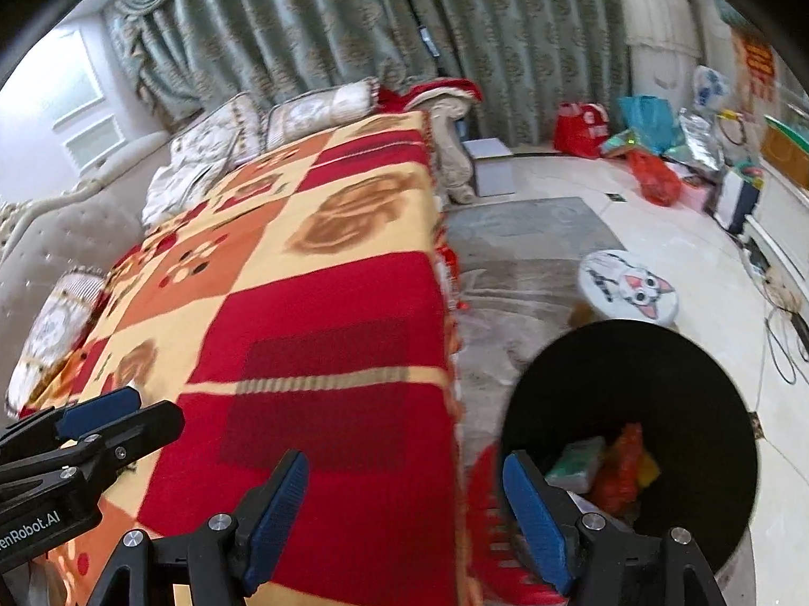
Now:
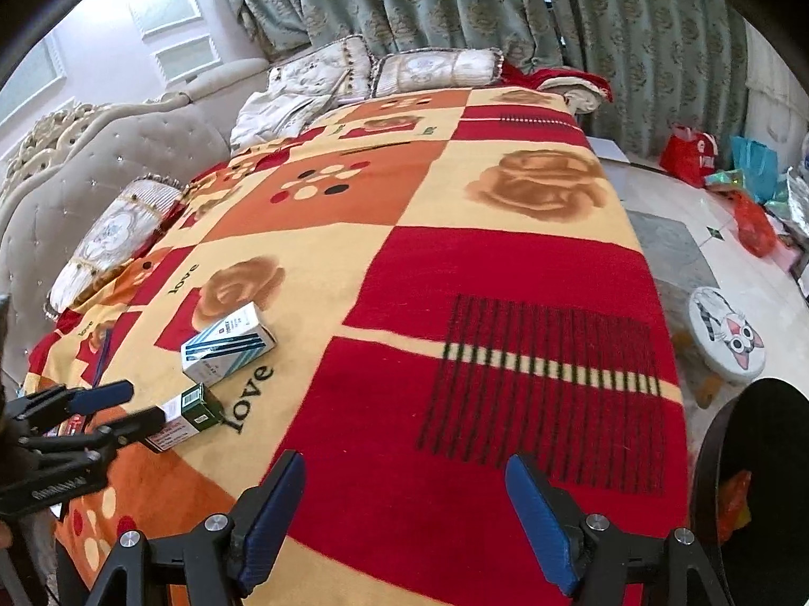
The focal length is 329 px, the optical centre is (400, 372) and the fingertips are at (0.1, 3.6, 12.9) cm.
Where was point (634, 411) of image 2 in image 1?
[375, 400]
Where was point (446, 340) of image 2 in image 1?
[240, 379]
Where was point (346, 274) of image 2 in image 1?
[193, 342]
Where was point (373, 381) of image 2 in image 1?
[198, 420]
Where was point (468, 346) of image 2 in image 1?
[253, 380]
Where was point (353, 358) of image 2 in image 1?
[188, 407]
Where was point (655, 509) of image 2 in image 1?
[393, 482]
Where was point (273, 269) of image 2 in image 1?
[152, 349]
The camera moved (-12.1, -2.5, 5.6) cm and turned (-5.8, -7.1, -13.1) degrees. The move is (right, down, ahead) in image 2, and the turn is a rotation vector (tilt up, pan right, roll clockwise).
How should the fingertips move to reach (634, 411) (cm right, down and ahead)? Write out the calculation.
In image 1: (375, 400)
Lens distortion: too large to triangulate
Estimated depth ≈ 14.8 cm
Right of the camera ≈ 13.0 cm
Down from the camera ≈ 2.2 cm
Offset = (right, down, depth) − fingertips = (13.0, 2.2, 14.8) − (0.1, 3.6, 12.9) = (12.9, -1.4, 1.9) cm
Between the fingers? no
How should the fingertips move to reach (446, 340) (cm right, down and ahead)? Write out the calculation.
In image 1: (240, 379)
Lens distortion: too large to triangulate
Estimated depth ≈ 20.1 cm
Right of the camera = (x − centre x) × depth ÷ focal length = (446 − 400) × 20.1 ÷ 329 = 2.8 cm
Down from the camera = (y − centre y) × depth ÷ focal length = (340 − 372) × 20.1 ÷ 329 = -2.0 cm
Offset = (right, down, depth) − fingertips = (2.8, -2.0, 20.1) − (0.1, 3.6, 12.9) = (2.7, -5.6, 7.2) cm
Between the fingers? no
